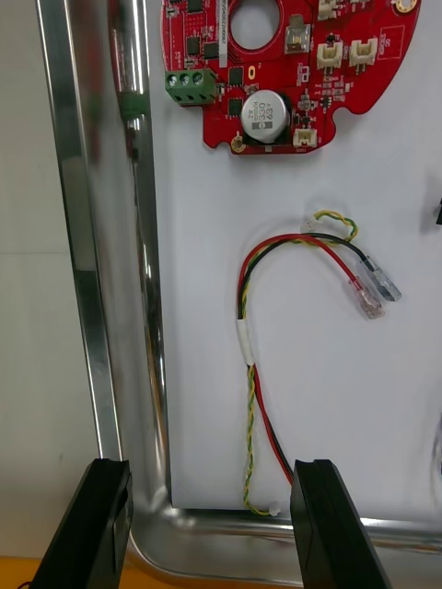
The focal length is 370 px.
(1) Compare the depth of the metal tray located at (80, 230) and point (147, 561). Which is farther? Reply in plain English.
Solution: Ranking the metal tray located at (80, 230) and point (147, 561) by depth, the farther comes out as point (147, 561).
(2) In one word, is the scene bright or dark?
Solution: Bright
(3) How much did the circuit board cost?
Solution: Can't tell from the photo.
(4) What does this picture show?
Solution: A red circuit board and a bundle of red, black and yellow-green wires lie on a white surface in a shiny metal tray, with two black gripper fingers at the bottom edge.
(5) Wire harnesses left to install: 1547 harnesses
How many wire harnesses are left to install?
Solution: There are 1547 harnesses left to install.
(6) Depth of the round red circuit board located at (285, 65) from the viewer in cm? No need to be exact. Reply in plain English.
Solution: The camera sees the round red circuit board located at (285, 65) at a depth of 13 centimetres.
